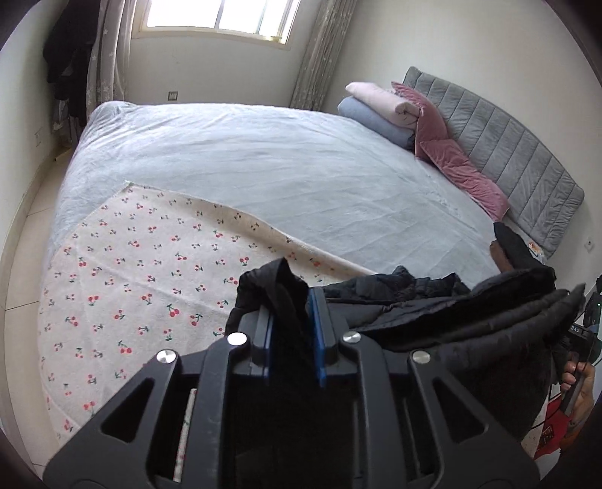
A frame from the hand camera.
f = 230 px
Q1. How much distance separates the camera from the cherry-print blanket @ column 131, row 282 (millimetres)? Roughly is fine. Number only.
A1. 226

Q2. How much distance separates the camera from the wide bed @ column 263, row 158 (millimetres)? Roughly is fine. Number only.
A2. 565

Q3. How much distance separates the camera from point column 267, row 94 (millimetres)? Roughly is fine. Number only.
A3. 1991

